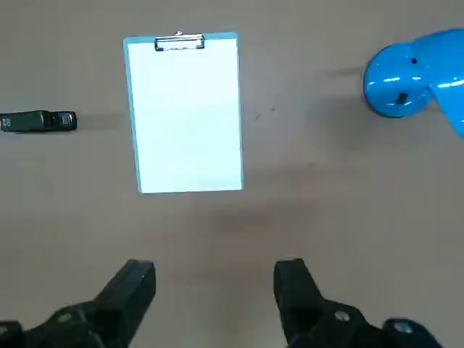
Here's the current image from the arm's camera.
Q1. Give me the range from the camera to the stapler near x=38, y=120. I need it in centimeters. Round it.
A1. Around 50 cm

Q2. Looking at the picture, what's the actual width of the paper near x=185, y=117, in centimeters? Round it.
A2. Around 22 cm

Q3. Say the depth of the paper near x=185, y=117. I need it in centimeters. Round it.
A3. Around 56 cm

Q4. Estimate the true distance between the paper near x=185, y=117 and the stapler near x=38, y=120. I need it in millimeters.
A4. Around 261 mm

